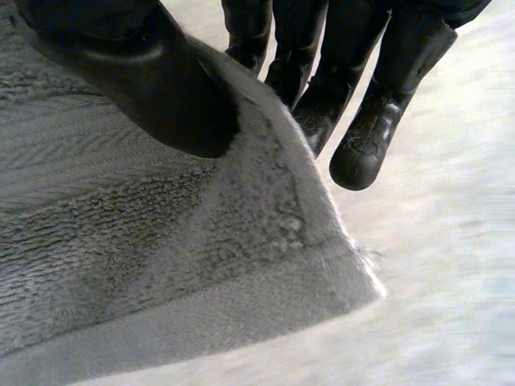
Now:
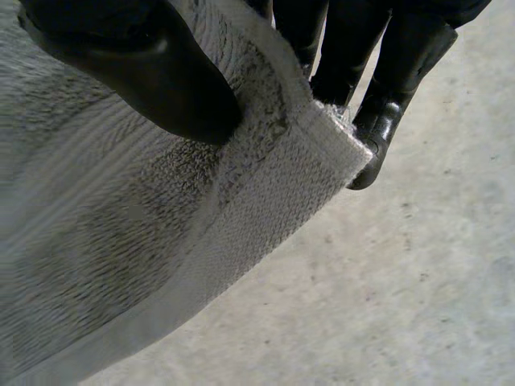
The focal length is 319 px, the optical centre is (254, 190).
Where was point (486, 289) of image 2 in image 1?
out of view
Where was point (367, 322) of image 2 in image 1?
[417, 349]
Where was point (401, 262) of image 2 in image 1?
[459, 287]
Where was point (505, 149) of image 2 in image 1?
out of view
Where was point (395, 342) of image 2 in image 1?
[448, 375]
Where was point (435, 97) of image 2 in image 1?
[507, 108]
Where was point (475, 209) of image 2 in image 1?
out of view
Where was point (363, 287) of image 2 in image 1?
[415, 311]
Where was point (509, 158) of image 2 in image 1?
out of view
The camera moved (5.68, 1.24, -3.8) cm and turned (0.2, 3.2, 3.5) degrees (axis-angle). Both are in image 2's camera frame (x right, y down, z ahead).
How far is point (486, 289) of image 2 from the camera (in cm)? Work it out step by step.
Match in image 1: out of view, so can't triangulate
Depth by eye ≈ 65.4 cm
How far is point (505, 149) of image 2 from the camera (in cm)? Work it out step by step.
Match in image 1: out of view, so can't triangulate
Depth by eye ≈ 68.3 cm
